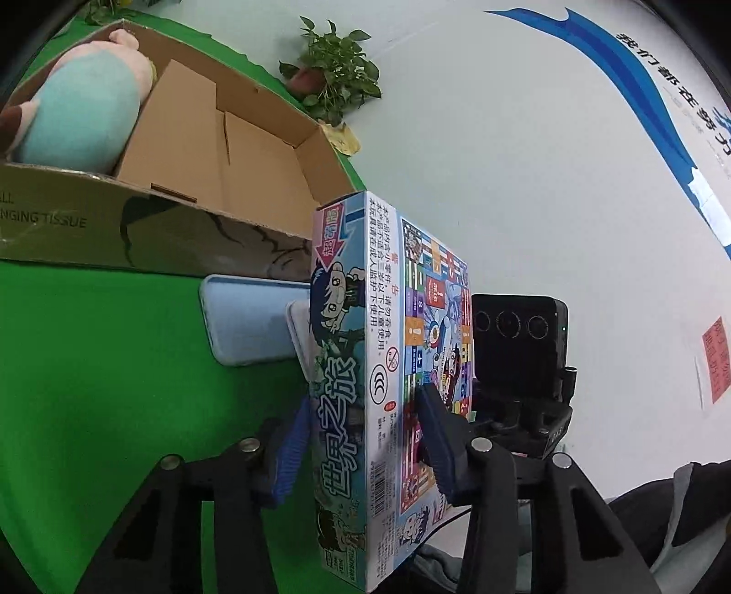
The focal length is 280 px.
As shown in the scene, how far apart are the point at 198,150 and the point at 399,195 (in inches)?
28.36

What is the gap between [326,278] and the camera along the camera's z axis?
0.368 ft

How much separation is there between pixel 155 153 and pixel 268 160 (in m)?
0.290

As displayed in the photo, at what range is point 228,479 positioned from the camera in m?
0.063

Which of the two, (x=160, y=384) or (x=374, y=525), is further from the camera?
(x=160, y=384)

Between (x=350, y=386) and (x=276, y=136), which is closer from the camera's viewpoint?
(x=350, y=386)

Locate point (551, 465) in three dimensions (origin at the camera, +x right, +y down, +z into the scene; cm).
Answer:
(5.5, 4.4, 6.1)

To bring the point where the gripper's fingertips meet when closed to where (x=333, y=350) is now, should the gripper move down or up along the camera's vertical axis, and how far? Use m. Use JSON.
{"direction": "up", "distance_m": 0.021}

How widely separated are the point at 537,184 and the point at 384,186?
0.461 metres

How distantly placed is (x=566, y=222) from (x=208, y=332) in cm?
76.7

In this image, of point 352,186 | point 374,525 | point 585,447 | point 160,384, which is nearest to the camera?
point 374,525

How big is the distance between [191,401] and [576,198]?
84.0 cm

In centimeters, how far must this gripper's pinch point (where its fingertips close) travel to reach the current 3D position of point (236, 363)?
10.6

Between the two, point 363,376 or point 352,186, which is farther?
point 352,186

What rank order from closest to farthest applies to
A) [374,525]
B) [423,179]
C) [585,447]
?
[374,525] < [585,447] < [423,179]

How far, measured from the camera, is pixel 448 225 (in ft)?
2.359

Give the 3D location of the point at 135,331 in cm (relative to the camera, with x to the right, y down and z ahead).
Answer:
(-14.0, 0.9, 13.1)

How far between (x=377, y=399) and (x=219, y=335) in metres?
0.136

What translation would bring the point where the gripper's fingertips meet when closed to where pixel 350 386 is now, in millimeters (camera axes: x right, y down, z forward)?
(-5, -9, -28)

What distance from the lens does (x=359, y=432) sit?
0.099 meters

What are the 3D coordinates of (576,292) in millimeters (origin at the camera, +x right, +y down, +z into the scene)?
(521, -59, 549)

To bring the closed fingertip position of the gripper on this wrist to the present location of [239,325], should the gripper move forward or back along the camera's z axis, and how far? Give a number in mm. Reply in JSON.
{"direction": "forward", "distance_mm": 72}

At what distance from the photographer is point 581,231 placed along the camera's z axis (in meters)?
0.531

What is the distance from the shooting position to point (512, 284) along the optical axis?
2.093 feet

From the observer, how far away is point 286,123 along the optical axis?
410 mm

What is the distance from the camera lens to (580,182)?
518 mm

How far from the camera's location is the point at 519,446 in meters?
0.135
